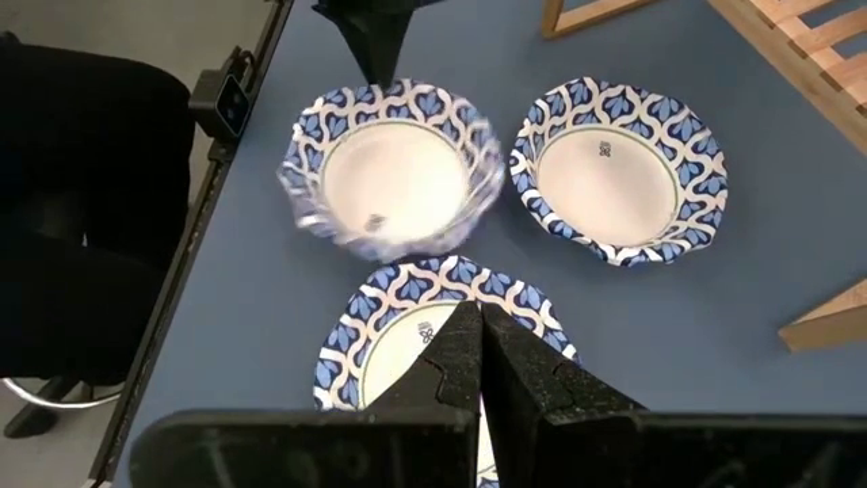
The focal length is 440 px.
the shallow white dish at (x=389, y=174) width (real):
0.172 meters
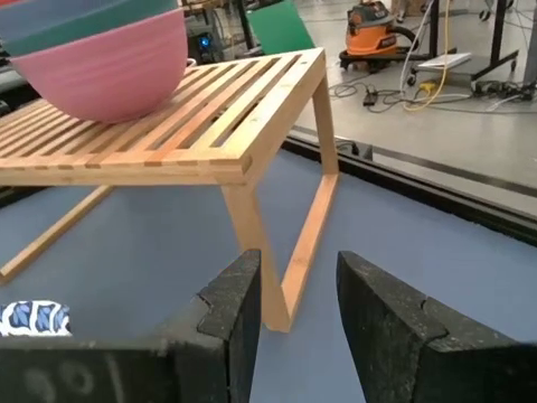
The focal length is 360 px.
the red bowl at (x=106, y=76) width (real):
0.074 meters
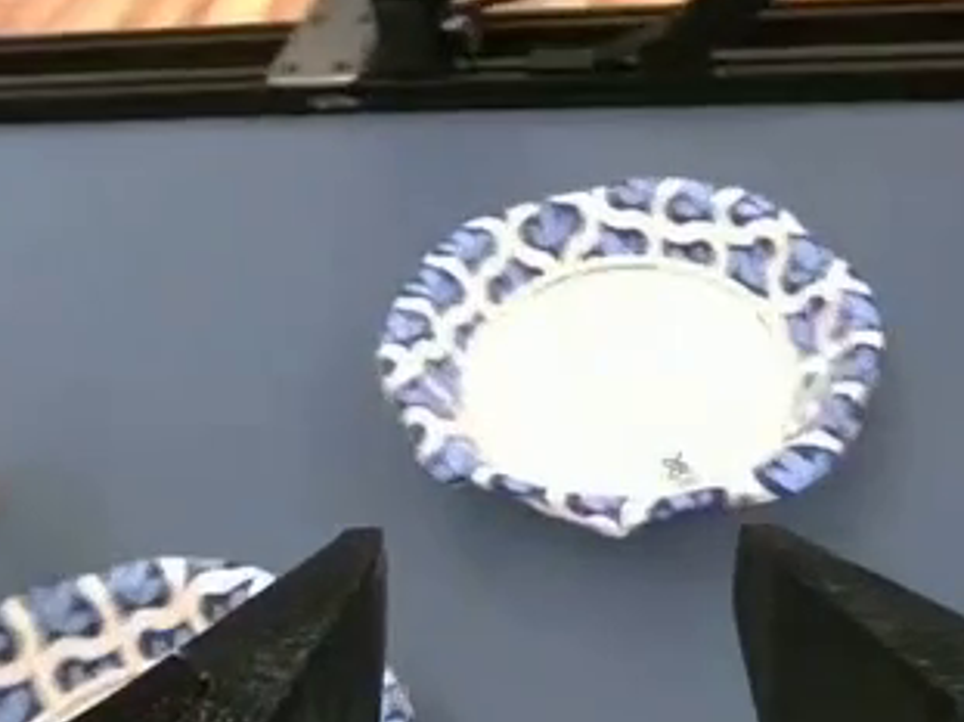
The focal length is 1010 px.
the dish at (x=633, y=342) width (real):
0.195 meters
